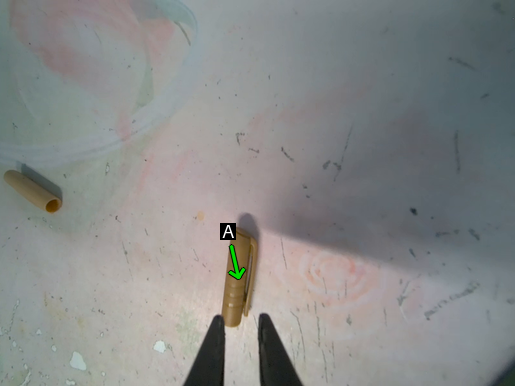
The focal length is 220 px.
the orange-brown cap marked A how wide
0.7 inches
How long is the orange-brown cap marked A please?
2.4 inches
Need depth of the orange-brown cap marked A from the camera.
5.5 inches
